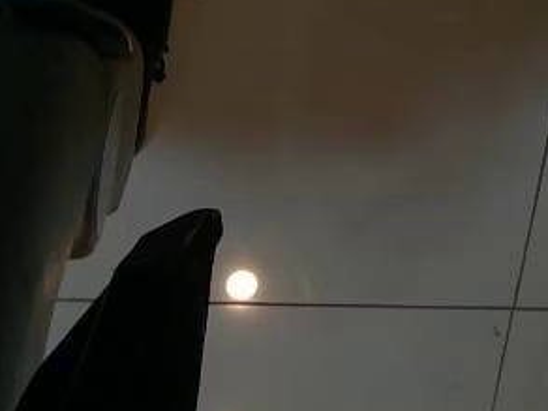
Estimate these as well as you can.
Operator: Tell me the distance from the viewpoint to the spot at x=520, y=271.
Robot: Looking through the camera, the spot at x=520, y=271 is about 0.708 metres away.
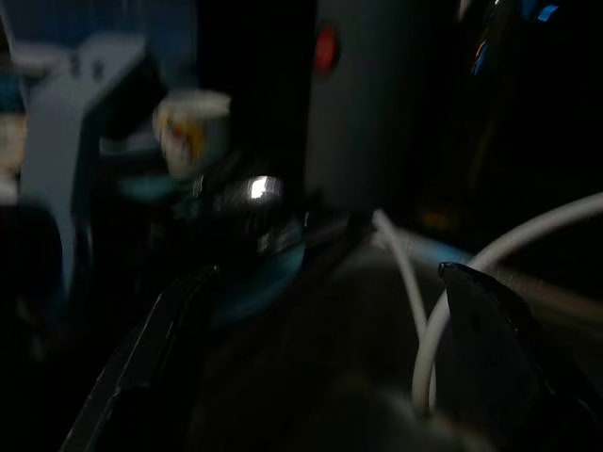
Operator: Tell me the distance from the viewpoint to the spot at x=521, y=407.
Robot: Looking through the camera, the spot at x=521, y=407 is about 0.070 metres away.
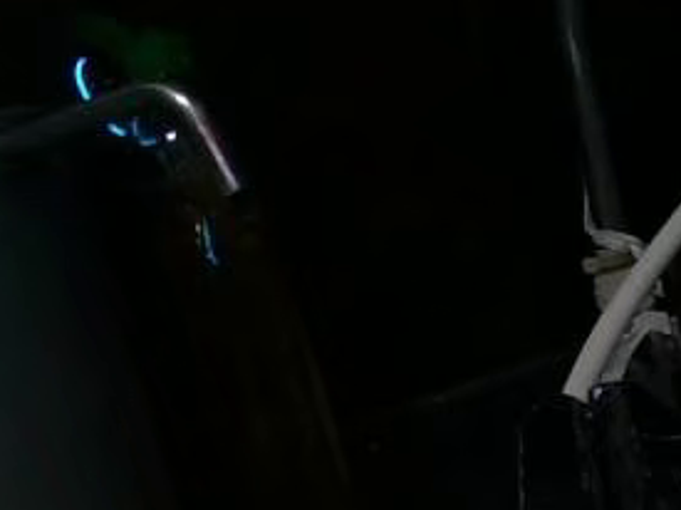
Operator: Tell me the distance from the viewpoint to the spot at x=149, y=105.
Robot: Looking through the camera, the spot at x=149, y=105 is about 0.313 metres away.
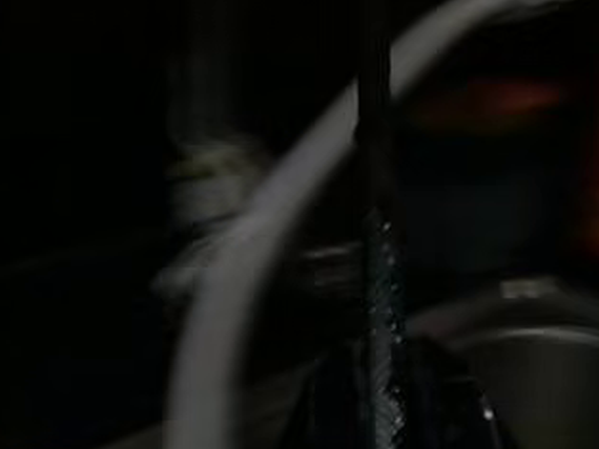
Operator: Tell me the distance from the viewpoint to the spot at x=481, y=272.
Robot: Looking through the camera, the spot at x=481, y=272 is about 0.593 metres away.
